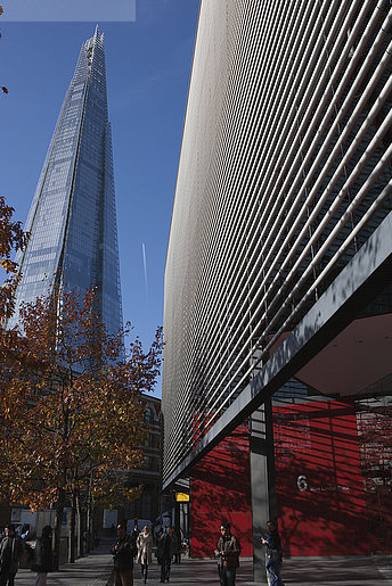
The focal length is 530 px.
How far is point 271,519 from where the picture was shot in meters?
12.9

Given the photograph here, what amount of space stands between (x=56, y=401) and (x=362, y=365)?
13409 millimetres

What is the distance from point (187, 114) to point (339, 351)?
3181cm

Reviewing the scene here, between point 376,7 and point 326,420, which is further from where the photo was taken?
point 326,420

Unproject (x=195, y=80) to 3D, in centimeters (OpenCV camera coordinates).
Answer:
(-4, -1477, 3659)

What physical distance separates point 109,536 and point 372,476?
5726cm

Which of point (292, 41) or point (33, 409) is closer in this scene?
point (292, 41)

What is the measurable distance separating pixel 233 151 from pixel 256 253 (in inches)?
230

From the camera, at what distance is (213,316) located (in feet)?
66.3

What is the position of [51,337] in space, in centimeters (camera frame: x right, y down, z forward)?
(-650, 200, 2407)

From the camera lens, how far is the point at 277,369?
10.3 m

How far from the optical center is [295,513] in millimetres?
21909

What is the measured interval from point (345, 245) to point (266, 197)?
459cm

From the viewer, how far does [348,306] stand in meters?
7.50

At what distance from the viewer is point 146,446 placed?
79.5m

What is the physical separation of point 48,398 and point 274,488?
43.5 feet

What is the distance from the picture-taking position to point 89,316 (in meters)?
26.8

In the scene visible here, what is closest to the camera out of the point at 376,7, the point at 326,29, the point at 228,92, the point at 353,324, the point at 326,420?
the point at 376,7

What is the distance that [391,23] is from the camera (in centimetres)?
606

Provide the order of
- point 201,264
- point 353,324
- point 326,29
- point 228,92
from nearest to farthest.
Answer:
point 326,29
point 353,324
point 228,92
point 201,264

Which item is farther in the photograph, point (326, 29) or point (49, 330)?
point (49, 330)

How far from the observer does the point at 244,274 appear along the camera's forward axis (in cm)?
1389

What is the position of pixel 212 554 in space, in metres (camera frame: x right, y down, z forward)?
(0.78, 12.47, 25.76)
